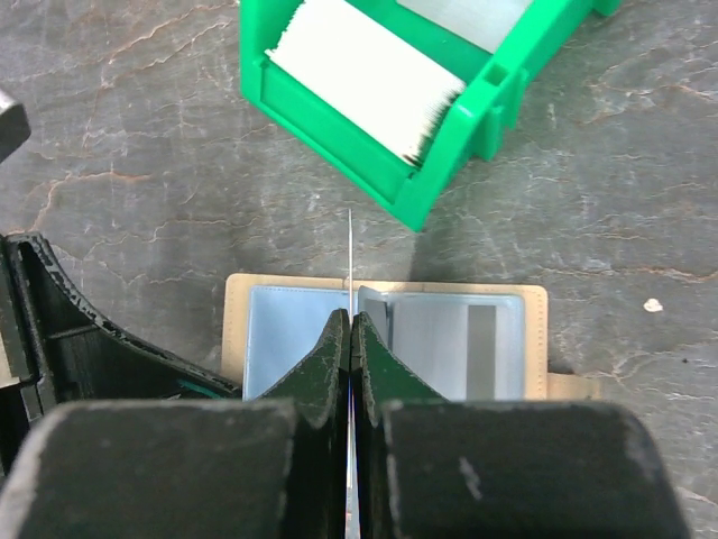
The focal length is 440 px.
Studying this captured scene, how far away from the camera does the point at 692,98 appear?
0.203 m

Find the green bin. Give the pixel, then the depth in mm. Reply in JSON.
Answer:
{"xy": [443, 168], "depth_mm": 169}

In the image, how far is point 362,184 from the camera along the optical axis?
0.674 feet

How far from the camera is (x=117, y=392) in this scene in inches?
6.92

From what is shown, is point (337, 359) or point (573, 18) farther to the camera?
point (573, 18)

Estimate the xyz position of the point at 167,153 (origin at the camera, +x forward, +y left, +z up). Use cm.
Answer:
(27.4, 11.9, 7.4)

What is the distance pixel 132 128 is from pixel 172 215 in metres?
0.067

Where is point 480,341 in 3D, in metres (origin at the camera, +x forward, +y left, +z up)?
(0.213, -0.060, -0.034)

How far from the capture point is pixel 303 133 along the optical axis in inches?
8.46

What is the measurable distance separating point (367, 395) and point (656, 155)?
20.1 cm

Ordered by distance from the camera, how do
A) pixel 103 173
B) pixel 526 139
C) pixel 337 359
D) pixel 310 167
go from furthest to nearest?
pixel 103 173 → pixel 310 167 → pixel 526 139 → pixel 337 359

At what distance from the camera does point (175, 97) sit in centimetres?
27.6

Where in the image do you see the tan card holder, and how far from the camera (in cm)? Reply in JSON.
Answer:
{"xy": [383, 297], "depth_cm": 22.8}

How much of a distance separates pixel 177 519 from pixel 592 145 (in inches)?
9.28

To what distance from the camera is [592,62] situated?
0.215 m

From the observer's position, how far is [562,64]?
0.718 feet

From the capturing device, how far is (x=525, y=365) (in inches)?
8.21

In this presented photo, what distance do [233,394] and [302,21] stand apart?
0.173m
